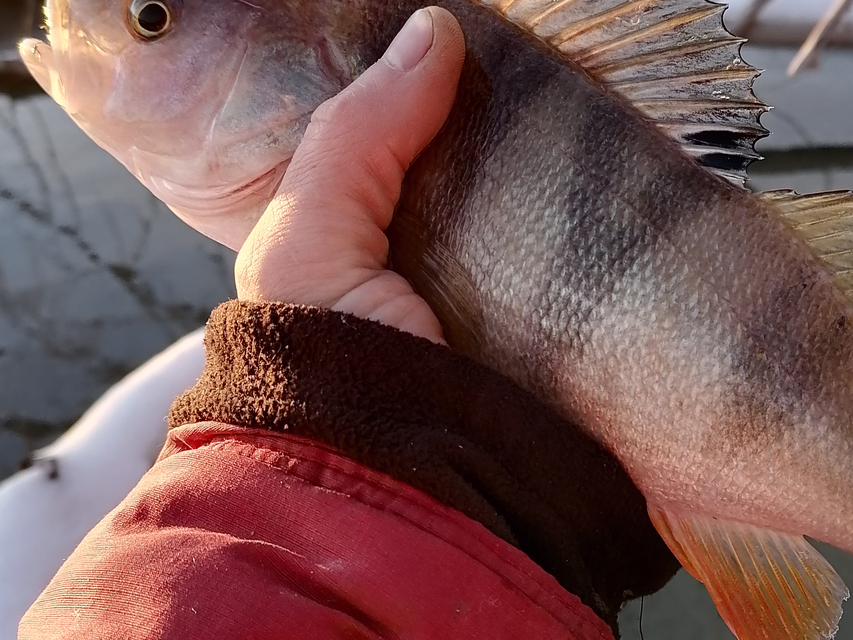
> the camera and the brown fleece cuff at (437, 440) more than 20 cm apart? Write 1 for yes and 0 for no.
1
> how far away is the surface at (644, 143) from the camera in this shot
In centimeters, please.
about 32.3 cm
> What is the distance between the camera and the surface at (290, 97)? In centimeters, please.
about 35.1 cm
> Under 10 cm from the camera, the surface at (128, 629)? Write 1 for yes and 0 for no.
0
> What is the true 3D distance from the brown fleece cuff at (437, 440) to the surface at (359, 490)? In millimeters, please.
about 22 mm
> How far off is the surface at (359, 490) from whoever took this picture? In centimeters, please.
about 28.0 cm
